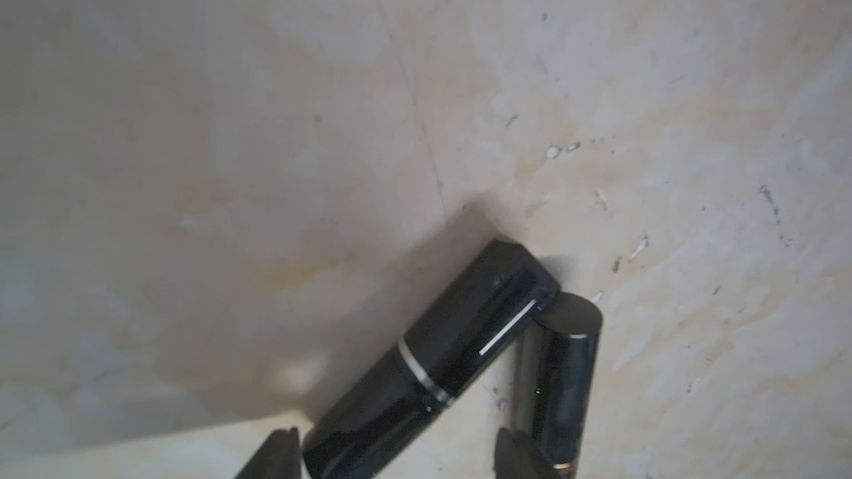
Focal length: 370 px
Q1. If you guide a person sharing the camera's view toward the gold-banded lipstick at (560, 383) by clock directions, with 12 straight ahead, is it closer to 9 o'clock or 3 o'clock?
A1. 3 o'clock

Q2. Which way should the gold-banded lipstick at (560, 383) be pushed to move it toward the middle of the photo, right or left?
A2. left

